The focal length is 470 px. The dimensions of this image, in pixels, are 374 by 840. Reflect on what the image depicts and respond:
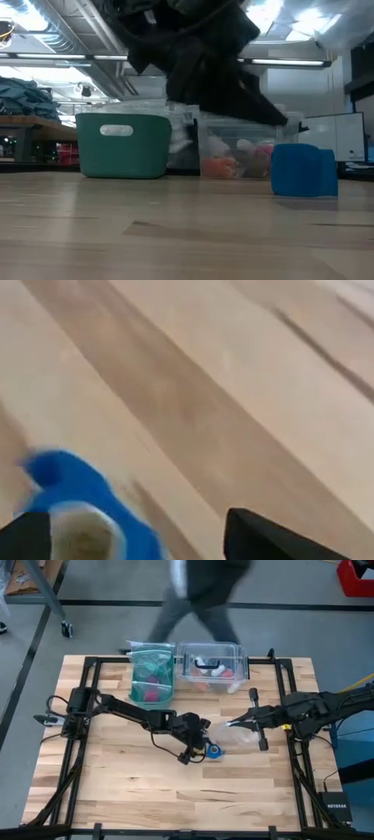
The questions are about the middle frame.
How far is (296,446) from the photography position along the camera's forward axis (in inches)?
8.61

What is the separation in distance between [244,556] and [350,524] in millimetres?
117

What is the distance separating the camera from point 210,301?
27.6cm

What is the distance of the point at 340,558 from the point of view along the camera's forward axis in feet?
0.278

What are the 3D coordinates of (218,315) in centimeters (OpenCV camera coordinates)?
(1.5, -5.7, 26.9)

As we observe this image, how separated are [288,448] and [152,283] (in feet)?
0.438

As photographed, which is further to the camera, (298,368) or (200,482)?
(298,368)

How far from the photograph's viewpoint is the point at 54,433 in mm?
224

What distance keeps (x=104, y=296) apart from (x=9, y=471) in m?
0.126

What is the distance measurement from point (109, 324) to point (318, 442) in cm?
13.0

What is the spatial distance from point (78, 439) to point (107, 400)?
27 mm

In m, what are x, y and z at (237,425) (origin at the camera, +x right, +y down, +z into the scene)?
(0.022, 0.003, 0.225)

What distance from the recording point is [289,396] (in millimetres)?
235

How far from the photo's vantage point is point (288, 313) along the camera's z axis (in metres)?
0.267

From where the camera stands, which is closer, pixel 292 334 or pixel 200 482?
pixel 200 482

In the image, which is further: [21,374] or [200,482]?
[21,374]

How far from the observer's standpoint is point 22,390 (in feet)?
0.793

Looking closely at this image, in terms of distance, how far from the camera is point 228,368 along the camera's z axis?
0.246 metres

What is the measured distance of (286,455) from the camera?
21.6 cm

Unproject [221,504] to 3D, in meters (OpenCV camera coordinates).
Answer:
(0.014, 0.036, 0.202)

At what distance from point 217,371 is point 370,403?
7.0 cm
